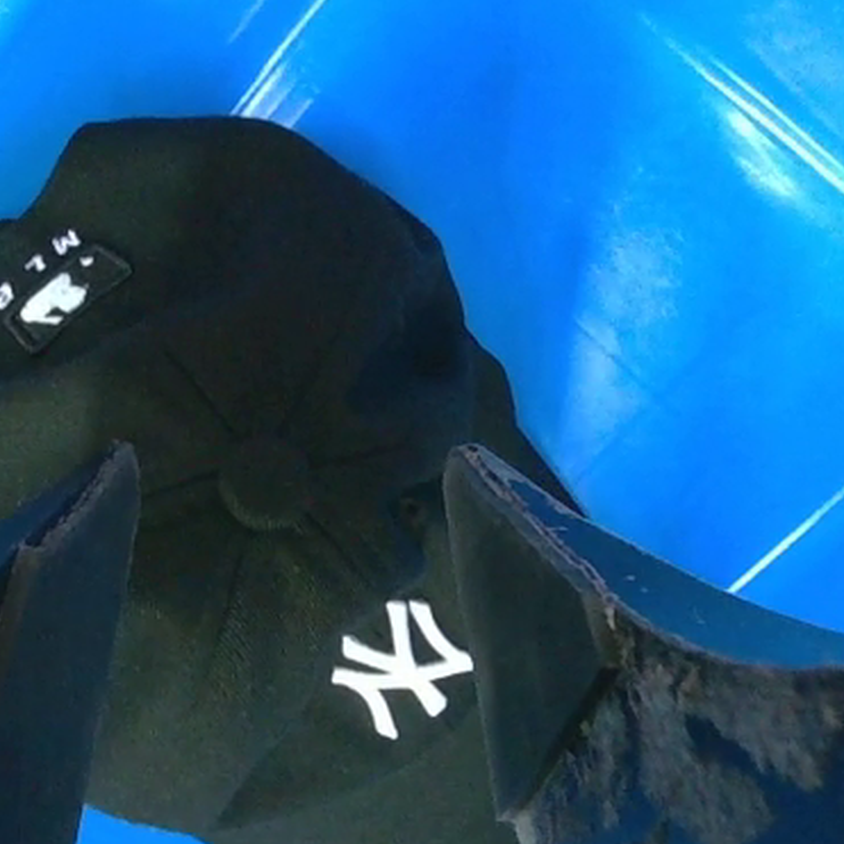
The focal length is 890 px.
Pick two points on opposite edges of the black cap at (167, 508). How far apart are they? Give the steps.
Physical span ≈ 16.2 cm
Edge pixels: (164, 122), (171, 827)
Span in the image = √((171 − 164)² + (827 − 122)²) = 705 px
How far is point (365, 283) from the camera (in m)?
0.188
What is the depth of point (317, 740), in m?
0.223
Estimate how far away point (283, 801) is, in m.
0.221
